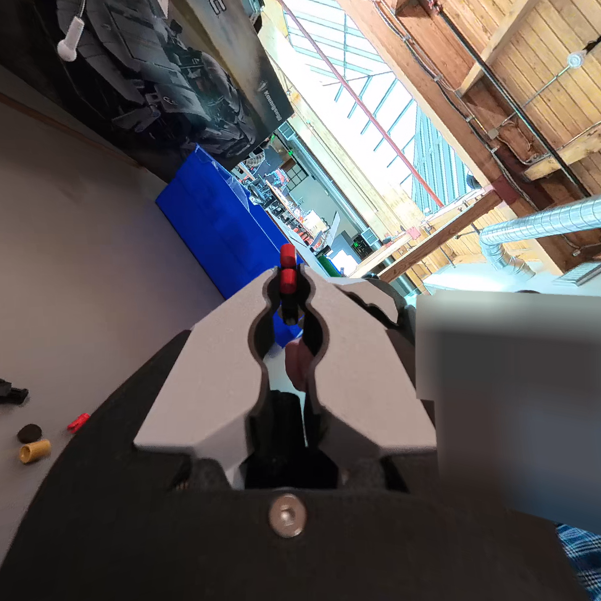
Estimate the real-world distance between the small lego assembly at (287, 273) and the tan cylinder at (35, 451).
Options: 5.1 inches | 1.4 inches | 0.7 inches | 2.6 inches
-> 5.1 inches
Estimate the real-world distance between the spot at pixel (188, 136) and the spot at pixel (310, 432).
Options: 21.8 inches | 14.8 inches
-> 21.8 inches
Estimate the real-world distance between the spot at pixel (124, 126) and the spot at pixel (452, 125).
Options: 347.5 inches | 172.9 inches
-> 172.9 inches
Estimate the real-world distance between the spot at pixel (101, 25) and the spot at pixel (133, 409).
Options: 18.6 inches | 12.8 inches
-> 18.6 inches
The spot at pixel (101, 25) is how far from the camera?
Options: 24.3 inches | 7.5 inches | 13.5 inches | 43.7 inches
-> 13.5 inches
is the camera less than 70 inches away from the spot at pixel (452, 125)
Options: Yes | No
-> No
